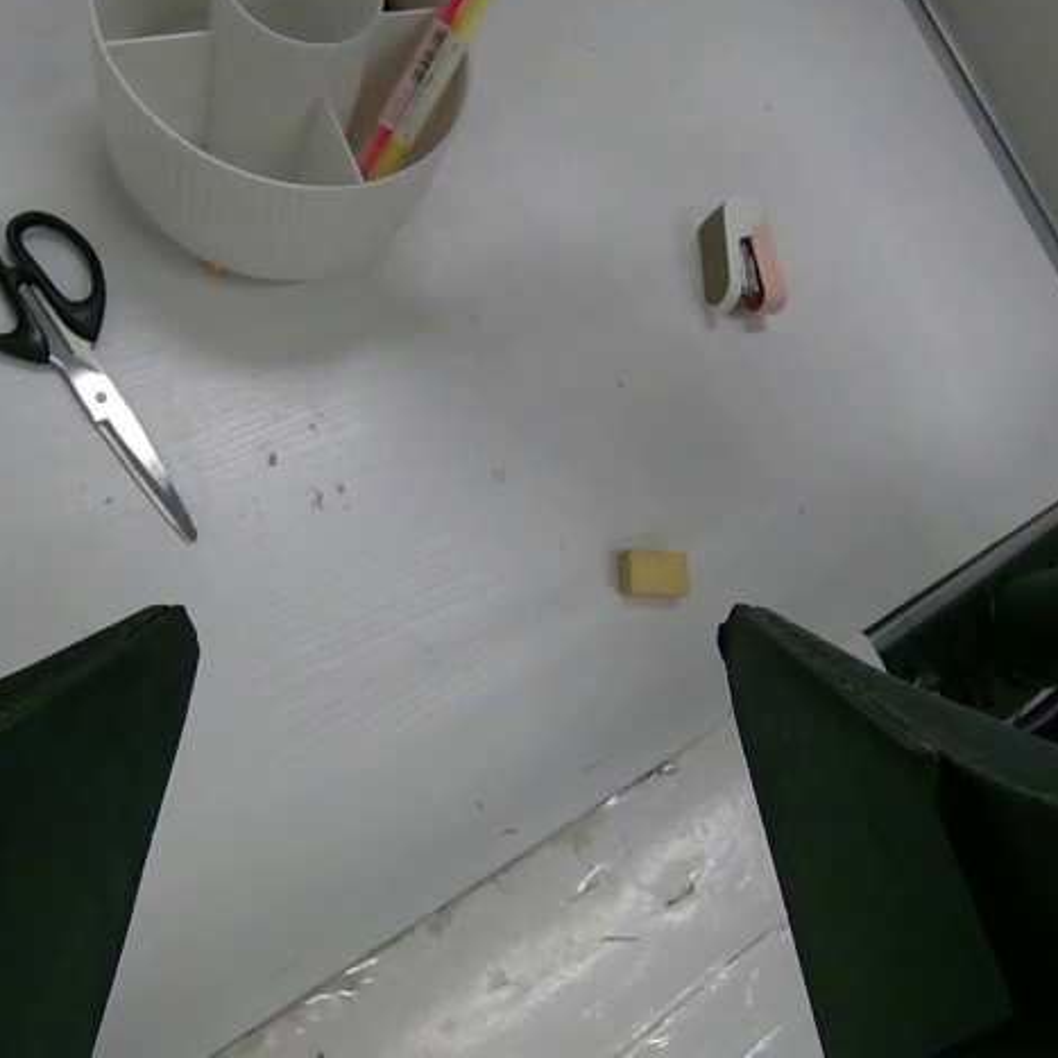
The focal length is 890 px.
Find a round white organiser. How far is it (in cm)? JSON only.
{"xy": [243, 82], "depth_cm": 33.7}
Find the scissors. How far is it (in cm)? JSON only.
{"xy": [37, 300], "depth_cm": 37.2}
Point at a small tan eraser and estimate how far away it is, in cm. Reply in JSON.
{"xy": [646, 572], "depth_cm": 43.8}
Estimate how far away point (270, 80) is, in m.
0.331
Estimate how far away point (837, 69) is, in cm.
59.6
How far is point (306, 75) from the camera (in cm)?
32.7
